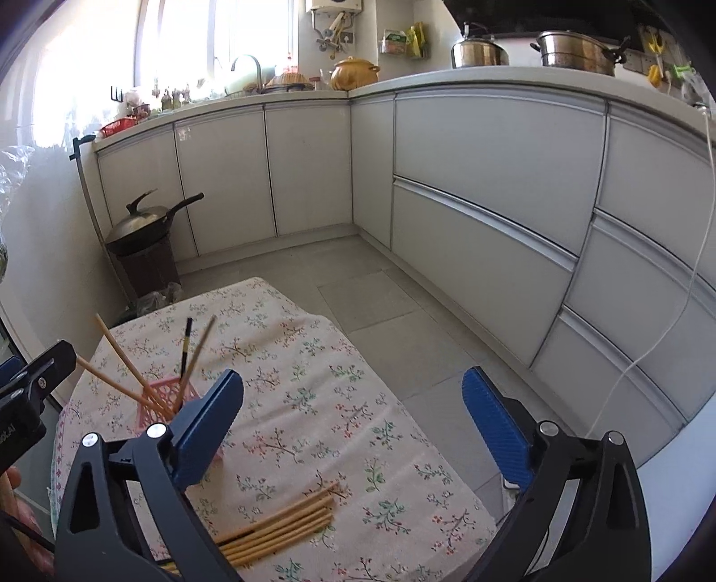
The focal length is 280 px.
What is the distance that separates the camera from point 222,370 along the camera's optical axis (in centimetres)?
41.6

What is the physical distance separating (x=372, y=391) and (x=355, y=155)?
1.146 m

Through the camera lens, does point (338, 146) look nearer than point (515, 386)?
No

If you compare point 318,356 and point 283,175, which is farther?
point 283,175

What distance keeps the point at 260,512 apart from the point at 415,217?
0.930m

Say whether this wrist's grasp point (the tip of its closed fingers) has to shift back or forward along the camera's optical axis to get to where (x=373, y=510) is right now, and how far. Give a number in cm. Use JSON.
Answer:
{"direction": "forward", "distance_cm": 11.1}

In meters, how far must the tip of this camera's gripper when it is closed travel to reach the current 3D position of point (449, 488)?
0.253

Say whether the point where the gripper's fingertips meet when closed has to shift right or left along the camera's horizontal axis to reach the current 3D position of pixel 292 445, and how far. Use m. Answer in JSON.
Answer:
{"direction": "left", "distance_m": 0.080}

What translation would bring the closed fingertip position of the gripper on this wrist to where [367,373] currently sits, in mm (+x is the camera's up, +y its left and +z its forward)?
(-82, -20, 284)

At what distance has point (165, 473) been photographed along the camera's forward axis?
0.153 ft

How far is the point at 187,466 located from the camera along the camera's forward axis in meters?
0.060

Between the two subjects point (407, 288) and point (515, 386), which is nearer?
point (515, 386)

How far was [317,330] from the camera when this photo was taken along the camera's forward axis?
49.8cm

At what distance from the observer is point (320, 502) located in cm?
24.6

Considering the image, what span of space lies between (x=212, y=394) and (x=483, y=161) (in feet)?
2.349

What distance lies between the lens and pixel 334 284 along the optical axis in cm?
111.3

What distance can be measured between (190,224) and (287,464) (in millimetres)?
1167

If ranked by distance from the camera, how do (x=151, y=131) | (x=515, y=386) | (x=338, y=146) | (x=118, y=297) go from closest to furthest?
(x=515, y=386), (x=151, y=131), (x=118, y=297), (x=338, y=146)

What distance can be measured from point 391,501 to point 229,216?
1251 millimetres

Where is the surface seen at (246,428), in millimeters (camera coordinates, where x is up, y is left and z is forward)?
(-181, 148, 328)

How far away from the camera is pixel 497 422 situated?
0.078m

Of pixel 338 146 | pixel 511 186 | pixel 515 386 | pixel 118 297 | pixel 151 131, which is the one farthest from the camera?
pixel 338 146

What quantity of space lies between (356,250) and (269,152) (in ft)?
2.083

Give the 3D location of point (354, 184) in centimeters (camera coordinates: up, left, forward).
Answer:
(55.6, -0.5, 130.0)

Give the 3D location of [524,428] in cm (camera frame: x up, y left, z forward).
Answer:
(-4.2, -5.4, 6.8)

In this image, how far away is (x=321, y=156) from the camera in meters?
1.175

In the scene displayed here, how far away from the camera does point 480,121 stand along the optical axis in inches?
20.65
